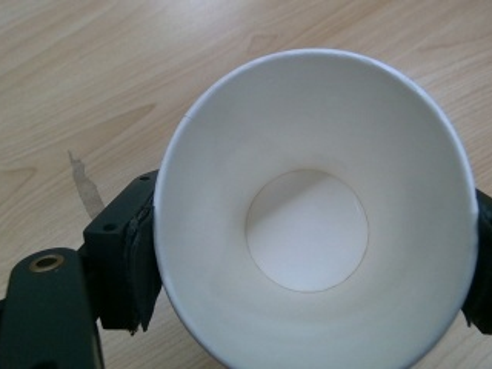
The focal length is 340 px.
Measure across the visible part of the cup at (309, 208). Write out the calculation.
True size ~ 7.6 cm
Edge pixels: (156, 208), (475, 208)
Size in pixels = 475 - 156 = 319 px
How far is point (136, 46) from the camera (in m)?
0.20
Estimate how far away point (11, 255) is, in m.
0.16
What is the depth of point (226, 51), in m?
0.20
